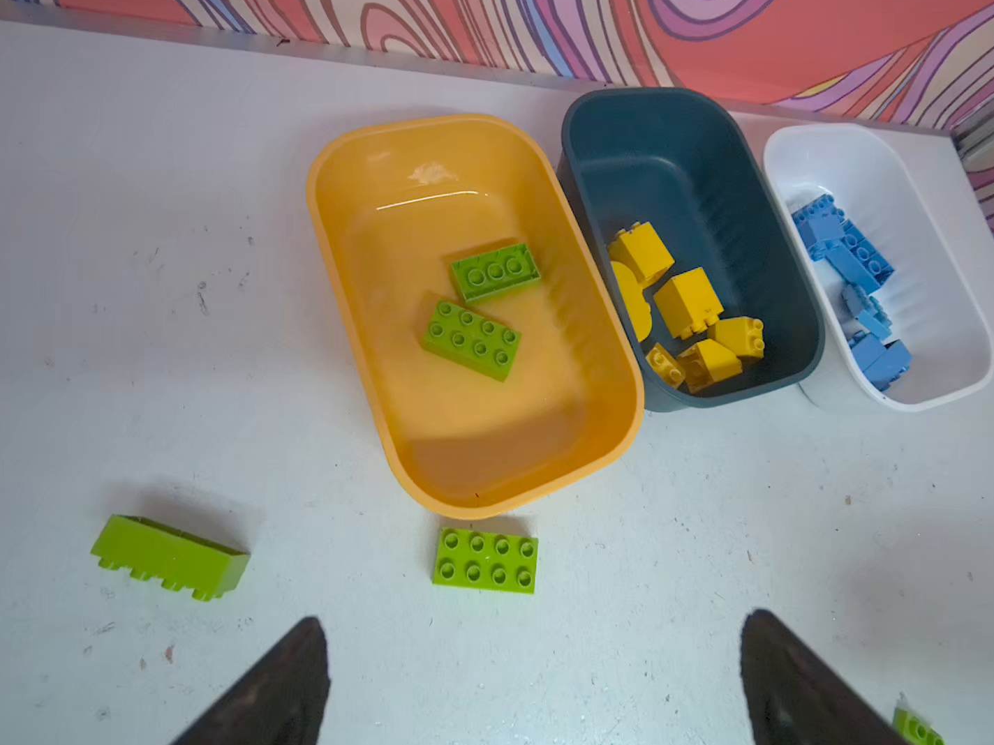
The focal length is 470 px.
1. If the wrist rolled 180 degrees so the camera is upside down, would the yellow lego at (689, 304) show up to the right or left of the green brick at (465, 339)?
left
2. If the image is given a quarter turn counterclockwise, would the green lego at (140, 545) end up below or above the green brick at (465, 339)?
below
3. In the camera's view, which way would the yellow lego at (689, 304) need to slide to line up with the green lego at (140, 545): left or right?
left
